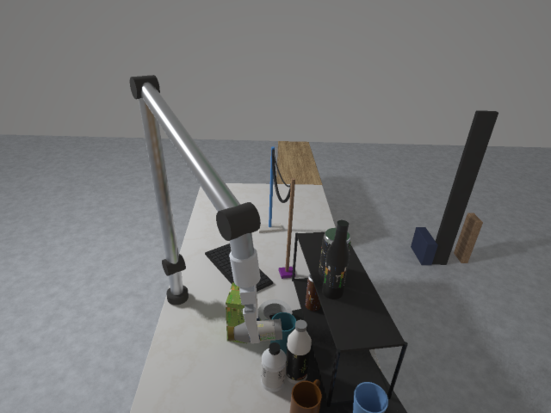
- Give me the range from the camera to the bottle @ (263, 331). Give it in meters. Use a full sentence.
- The range from the camera to the bottle @ (263, 331) is 0.78 m.
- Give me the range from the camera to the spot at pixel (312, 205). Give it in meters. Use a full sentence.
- The range from the camera to the spot at pixel (312, 205) is 1.91 m.
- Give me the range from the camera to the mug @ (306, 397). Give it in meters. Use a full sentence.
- The range from the camera to the mug @ (306, 397) is 0.97 m.
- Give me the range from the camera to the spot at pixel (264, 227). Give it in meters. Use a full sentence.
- The range from the camera to the spot at pixel (264, 227) is 1.69 m.
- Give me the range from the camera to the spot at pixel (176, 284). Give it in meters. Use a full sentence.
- The range from the camera to the spot at pixel (176, 284) is 1.24 m.
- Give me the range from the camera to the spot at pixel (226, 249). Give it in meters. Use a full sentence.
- The range from the camera to the spot at pixel (226, 249) is 1.53 m.
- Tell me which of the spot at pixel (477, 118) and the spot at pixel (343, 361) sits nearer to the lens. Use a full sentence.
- Between the spot at pixel (477, 118) and the spot at pixel (343, 361), the lens is nearest to the spot at pixel (343, 361).
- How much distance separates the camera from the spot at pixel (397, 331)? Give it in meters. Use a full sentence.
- The estimated depth of the spot at pixel (397, 331) from the camera is 0.93 m.
